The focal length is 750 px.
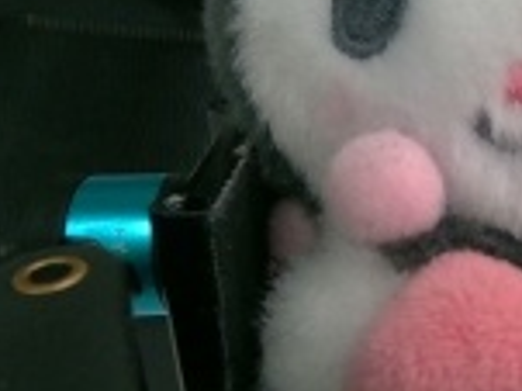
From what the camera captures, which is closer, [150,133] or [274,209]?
[274,209]

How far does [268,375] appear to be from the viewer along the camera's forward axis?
0.285ft

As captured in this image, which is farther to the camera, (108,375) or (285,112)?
(285,112)

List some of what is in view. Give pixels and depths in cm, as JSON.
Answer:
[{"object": "plush toy", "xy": [510, 154], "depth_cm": 7.5}]

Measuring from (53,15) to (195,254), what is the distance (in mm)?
260

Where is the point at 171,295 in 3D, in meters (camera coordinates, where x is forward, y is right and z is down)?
(0.083, -0.009, 0.010)

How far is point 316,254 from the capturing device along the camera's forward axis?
0.088m

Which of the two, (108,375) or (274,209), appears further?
(274,209)

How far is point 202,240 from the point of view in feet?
0.263

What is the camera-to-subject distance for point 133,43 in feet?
0.967

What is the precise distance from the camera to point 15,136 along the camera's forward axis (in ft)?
0.901

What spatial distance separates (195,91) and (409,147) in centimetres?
21.2

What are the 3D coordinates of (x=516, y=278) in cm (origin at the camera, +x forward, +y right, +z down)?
(7.0, 2.5, 0.8)

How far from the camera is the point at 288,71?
3.30 inches

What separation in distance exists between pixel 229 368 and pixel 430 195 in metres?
0.028

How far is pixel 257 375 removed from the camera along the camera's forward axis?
3.51 inches

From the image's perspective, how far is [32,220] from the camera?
0.259 m

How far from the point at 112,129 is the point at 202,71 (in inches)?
1.56
